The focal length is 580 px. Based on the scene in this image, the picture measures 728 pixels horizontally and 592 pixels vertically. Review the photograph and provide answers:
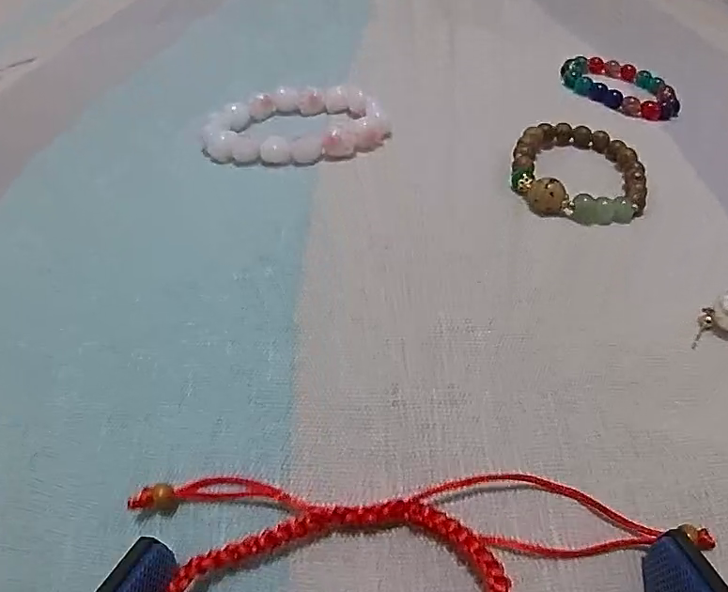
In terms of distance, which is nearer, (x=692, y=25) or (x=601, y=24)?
(x=601, y=24)

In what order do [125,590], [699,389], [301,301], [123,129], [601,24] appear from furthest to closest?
[601,24]
[123,129]
[301,301]
[699,389]
[125,590]

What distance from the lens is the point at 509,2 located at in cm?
44.5

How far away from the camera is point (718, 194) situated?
193mm

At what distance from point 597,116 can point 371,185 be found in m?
0.123

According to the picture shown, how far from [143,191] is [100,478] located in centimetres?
12.4

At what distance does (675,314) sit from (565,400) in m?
0.049

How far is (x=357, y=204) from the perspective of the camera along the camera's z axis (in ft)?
0.617

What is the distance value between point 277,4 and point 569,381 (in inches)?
18.08

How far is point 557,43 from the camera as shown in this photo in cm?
34.0

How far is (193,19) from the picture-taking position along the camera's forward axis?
462 mm

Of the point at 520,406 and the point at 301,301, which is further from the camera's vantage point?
the point at 301,301

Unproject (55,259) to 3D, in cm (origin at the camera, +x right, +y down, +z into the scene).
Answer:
(-10.9, -1.6, 18.5)

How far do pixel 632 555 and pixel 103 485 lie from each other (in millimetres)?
117

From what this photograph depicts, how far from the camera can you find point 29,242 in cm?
19.5

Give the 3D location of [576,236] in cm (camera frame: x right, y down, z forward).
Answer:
(6.6, -2.0, 17.2)

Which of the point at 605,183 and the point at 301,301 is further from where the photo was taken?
the point at 605,183

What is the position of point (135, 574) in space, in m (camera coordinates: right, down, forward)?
(-0.042, 0.048, 0.090)

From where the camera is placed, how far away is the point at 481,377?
0.439 feet

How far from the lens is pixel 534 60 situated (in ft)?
1.000

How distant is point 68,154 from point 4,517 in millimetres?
192

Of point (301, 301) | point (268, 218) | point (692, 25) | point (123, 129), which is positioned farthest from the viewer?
point (692, 25)

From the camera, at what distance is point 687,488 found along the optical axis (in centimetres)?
10.8
